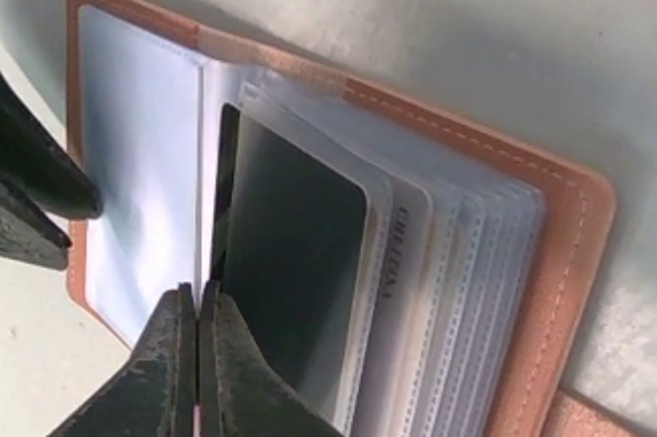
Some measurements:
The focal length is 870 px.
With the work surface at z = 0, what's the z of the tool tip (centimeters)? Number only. 4.9
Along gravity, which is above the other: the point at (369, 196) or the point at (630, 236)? point at (369, 196)
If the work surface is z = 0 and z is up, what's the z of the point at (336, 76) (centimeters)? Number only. 0.0
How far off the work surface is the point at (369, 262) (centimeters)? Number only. 2.5
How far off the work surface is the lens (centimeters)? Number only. 13.6
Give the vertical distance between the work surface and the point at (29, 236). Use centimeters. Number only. 3.2
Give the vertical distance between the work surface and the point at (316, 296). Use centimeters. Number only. 2.4
